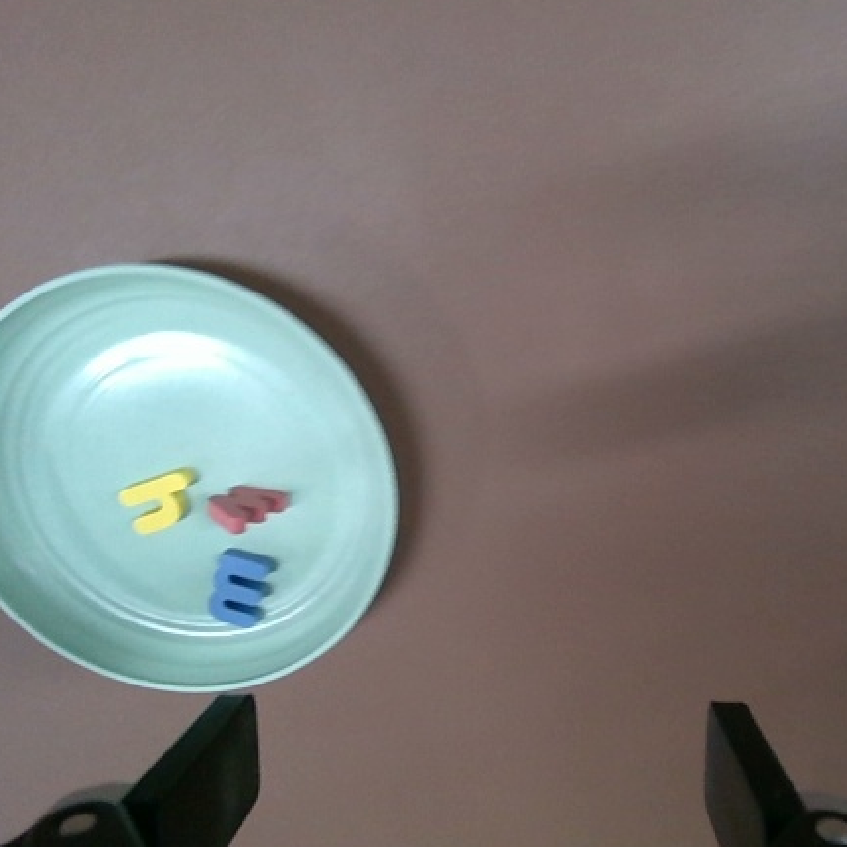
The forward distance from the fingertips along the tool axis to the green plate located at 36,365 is 0.172 m.
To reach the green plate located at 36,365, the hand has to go left.
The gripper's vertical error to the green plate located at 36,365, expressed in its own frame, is 0.085 m up.
